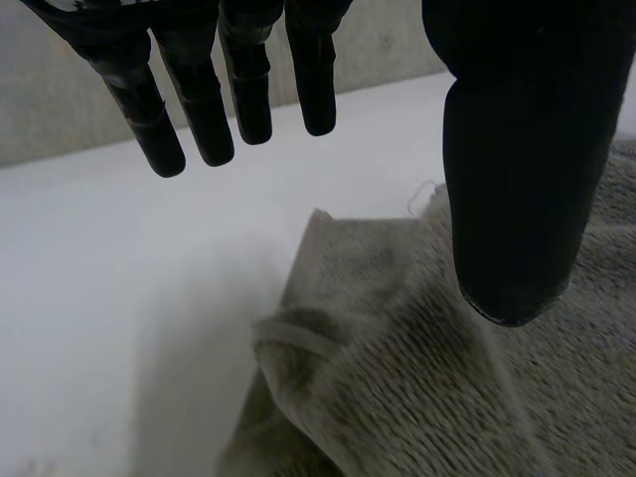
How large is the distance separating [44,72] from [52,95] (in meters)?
0.03

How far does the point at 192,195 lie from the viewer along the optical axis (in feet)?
1.35

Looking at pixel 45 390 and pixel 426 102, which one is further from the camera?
pixel 426 102

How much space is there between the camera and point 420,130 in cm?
51.4

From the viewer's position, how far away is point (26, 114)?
575 mm

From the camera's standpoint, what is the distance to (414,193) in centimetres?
35.8

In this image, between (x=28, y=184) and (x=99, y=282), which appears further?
(x=28, y=184)

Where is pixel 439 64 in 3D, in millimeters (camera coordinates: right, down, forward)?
(243, -358, 781)

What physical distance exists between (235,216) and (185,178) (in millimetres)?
139

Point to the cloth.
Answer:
(447,389)

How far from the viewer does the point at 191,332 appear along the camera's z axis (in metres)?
0.23

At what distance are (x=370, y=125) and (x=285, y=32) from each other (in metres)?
0.25

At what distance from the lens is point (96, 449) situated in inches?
6.84

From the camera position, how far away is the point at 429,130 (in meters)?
0.51

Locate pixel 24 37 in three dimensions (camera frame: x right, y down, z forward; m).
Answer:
(-0.406, -0.282, 0.534)

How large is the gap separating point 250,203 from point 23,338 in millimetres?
205

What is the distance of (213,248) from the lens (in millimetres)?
312

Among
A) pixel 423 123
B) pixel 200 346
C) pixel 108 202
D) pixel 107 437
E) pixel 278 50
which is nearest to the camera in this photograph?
pixel 107 437
